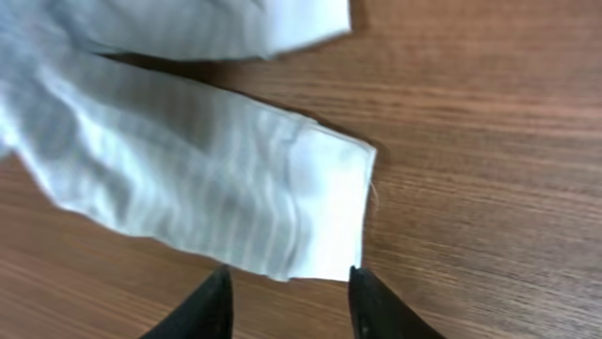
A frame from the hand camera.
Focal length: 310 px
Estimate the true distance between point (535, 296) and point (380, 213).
69 mm

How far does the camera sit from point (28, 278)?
240 mm

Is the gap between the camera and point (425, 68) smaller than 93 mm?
No

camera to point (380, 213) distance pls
136 mm

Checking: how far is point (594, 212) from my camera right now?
110 mm

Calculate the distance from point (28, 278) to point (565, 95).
354 mm

